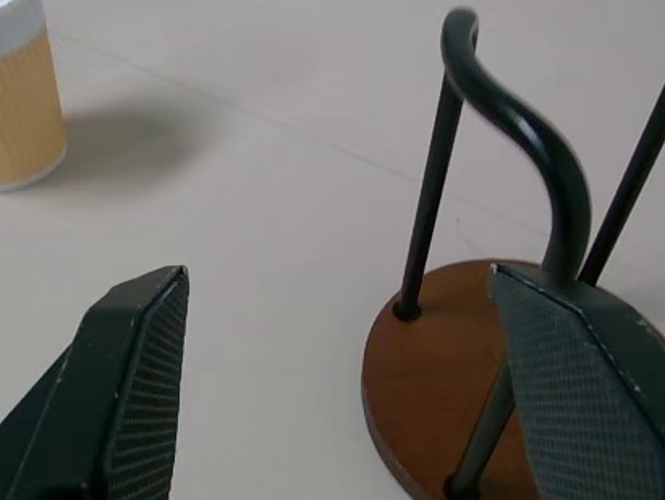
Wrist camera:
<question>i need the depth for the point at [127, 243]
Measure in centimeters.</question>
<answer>About 26.2 centimeters</answer>
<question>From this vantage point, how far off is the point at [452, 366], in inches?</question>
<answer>About 8.5 inches</answer>
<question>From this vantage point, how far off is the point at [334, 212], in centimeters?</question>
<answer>About 27.7 centimeters</answer>
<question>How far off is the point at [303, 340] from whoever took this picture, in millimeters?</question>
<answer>About 233 millimeters</answer>
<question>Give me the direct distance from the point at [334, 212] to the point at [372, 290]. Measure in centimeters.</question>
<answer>About 4.4 centimeters</answer>
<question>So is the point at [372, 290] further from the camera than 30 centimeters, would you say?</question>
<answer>No</answer>
